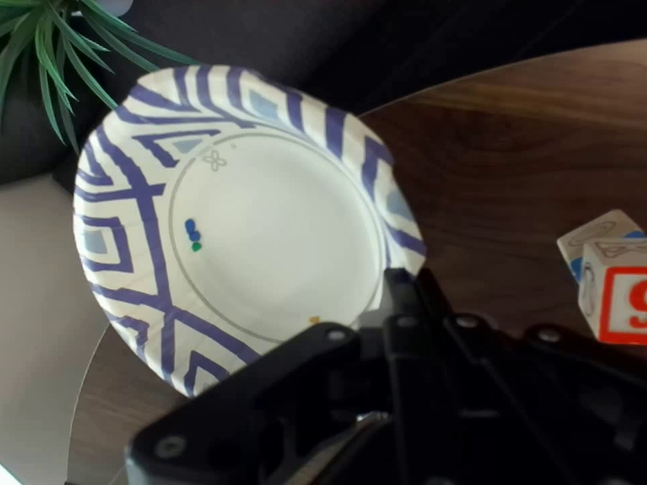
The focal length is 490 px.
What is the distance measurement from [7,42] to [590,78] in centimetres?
80.9

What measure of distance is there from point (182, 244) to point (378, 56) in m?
0.73

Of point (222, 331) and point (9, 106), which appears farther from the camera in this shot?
point (9, 106)

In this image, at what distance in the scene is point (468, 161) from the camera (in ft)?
0.74

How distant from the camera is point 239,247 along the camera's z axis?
22.7cm

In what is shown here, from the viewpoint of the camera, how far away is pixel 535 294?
0.24 metres

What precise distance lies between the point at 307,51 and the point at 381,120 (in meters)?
0.62

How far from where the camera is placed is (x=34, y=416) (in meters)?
0.75

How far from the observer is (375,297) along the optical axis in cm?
20.5

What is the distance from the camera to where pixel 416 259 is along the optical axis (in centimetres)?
16.3

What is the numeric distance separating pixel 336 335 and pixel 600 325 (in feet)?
0.37

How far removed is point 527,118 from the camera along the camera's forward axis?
216mm

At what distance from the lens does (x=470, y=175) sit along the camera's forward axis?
0.751 ft

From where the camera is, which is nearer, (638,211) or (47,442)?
(638,211)

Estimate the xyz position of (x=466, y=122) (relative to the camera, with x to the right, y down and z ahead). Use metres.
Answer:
(0.064, -0.054, 0.222)

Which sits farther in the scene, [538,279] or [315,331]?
[538,279]

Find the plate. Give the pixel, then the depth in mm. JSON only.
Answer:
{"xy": [278, 229], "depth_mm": 220}

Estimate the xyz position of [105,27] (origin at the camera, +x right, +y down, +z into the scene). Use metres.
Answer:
(-0.322, -0.319, 0.727)
